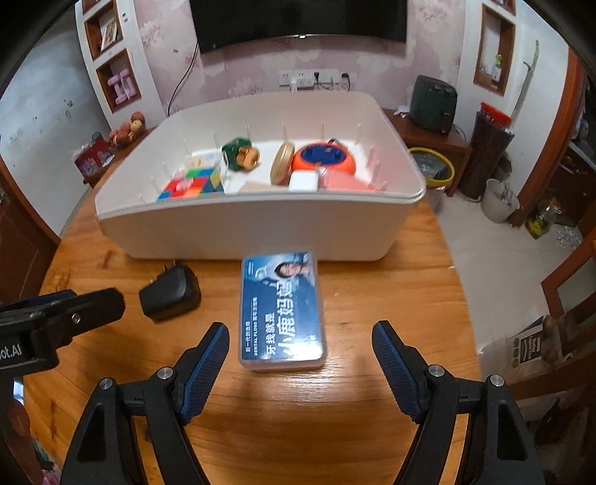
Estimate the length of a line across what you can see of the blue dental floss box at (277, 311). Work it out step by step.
Real span ≈ 5.5 cm
Edges: (239, 314), (321, 309)
Span in the image = √((321 − 239)² + (314 − 309)²) = 82 px
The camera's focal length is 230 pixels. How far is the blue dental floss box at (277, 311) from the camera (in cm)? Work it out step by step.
Depth = focal length × real span / span in the image = 230 × 5.5 / 82 = 15.4 cm
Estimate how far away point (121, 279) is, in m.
0.211
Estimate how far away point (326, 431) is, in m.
0.132
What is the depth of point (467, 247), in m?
0.959
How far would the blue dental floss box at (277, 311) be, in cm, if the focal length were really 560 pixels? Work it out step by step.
Depth = focal length × real span / span in the image = 560 × 5.5 / 82 = 37.6 cm
